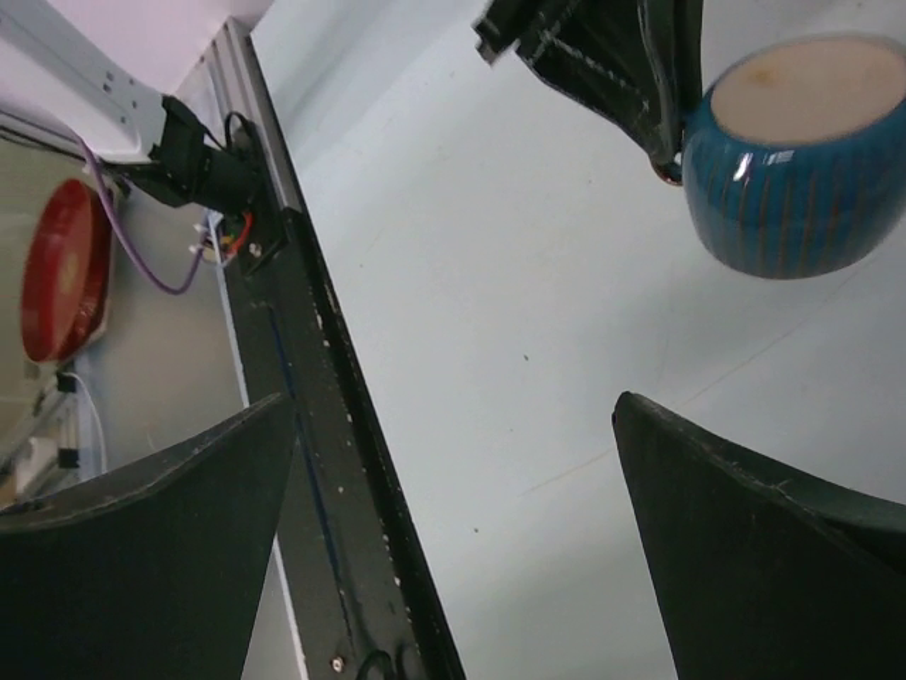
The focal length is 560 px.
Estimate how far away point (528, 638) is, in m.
0.336
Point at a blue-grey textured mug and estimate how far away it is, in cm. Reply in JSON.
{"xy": [794, 145], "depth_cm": 18.9}
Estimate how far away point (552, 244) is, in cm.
38.0
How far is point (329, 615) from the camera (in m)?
0.429
